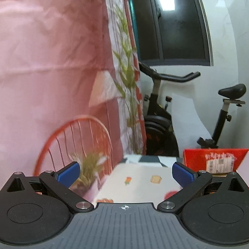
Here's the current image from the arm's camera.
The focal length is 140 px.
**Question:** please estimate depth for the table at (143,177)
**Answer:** Its depth is about 57.6 centimeters.

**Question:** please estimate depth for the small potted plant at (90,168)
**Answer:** Its depth is about 46.8 centimeters.

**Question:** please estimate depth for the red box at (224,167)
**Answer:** Its depth is about 47.2 centimeters.

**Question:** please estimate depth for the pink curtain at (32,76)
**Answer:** Its depth is about 24.6 centimeters.

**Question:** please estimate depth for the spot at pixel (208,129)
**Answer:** Its depth is about 122.5 centimeters.

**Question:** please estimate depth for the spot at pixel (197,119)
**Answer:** Its depth is about 113.6 centimeters.

